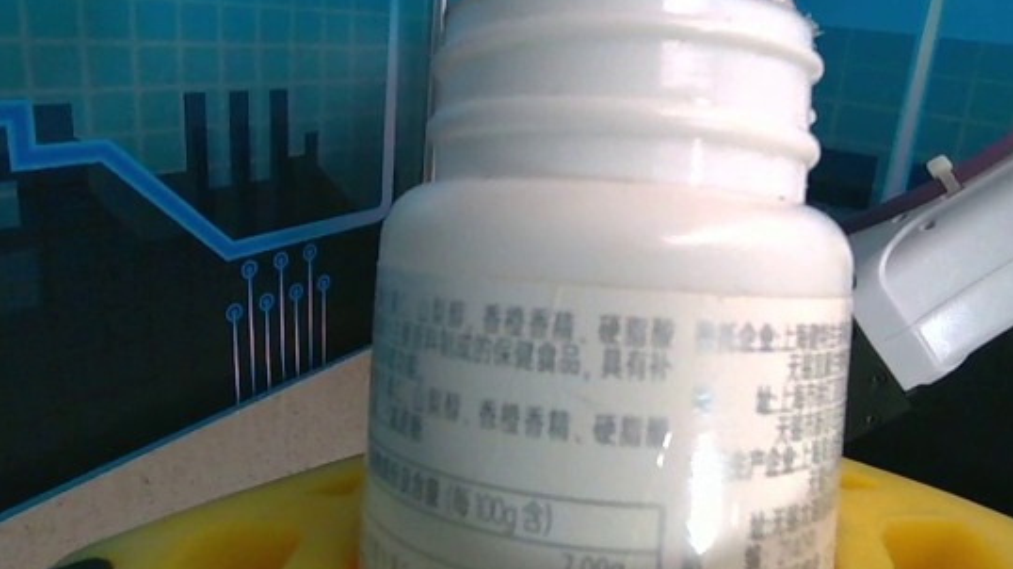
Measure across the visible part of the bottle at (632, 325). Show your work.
Real size ~ 4.1 cm
Edges: (375, 309), (848, 340)
Size in the image = sqrt((848 - 375)**2 + (340 - 309)**2) = 474 px
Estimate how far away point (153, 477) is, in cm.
58.5
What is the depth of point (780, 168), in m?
0.06
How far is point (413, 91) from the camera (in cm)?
84.5
